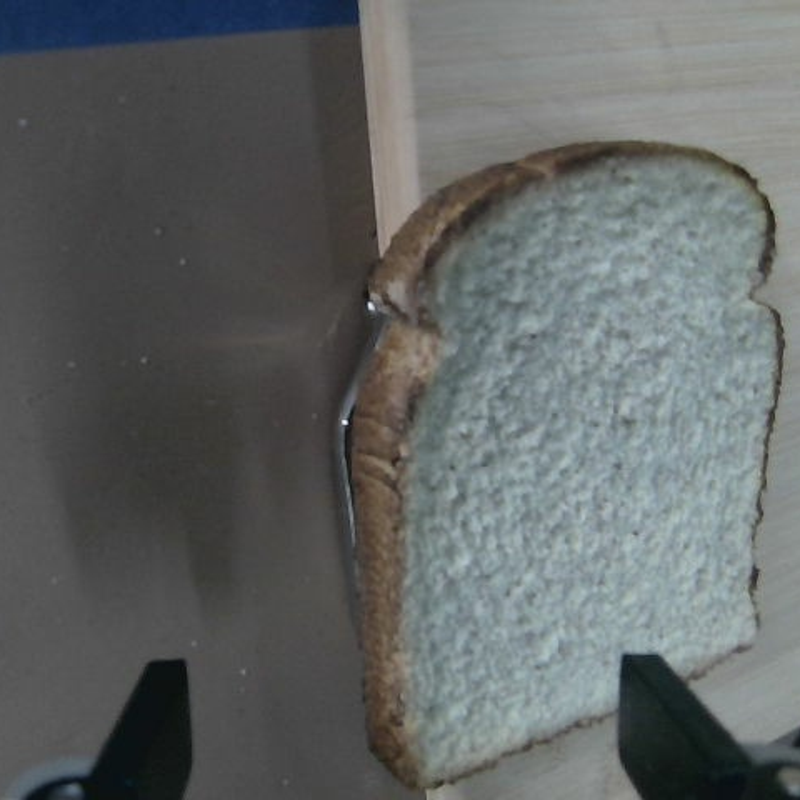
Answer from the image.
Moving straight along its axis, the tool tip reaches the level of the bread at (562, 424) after 0.9 cm.
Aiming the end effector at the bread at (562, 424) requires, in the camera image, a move up.
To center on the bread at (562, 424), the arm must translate right.
